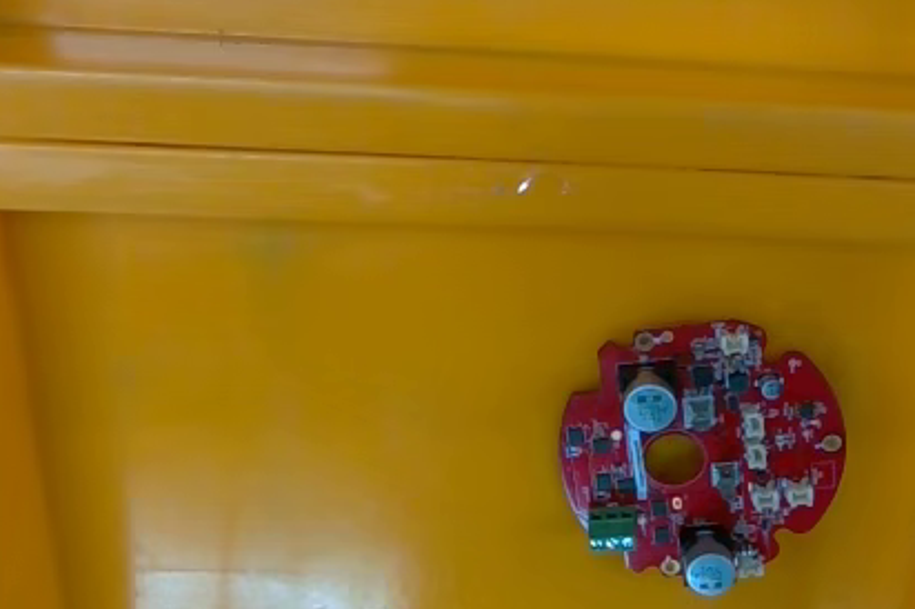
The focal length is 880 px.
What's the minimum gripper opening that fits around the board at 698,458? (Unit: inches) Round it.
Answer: Approximately 4 inches.
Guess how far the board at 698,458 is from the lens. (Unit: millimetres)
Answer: Roughly 287 millimetres from the viewpoint.
